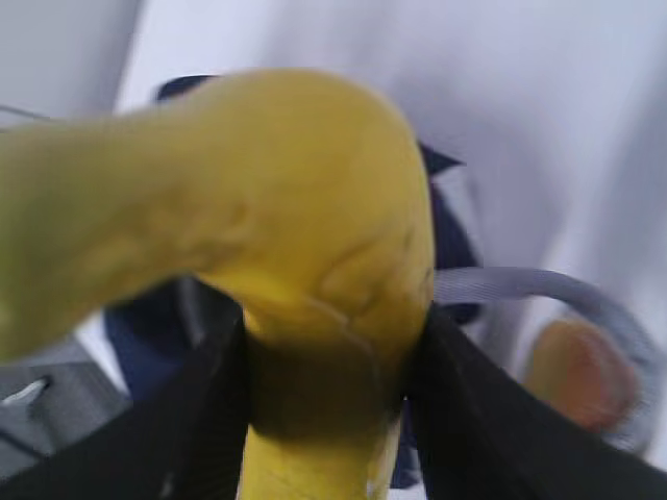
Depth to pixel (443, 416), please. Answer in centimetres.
Maybe 8.8cm.

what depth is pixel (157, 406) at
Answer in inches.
That's 3.0in.

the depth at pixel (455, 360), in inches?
About 3.5in from the camera.

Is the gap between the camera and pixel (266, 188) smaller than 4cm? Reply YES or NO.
NO

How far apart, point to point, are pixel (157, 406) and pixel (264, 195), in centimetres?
~3.6cm

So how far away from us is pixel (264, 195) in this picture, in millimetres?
About 74mm.

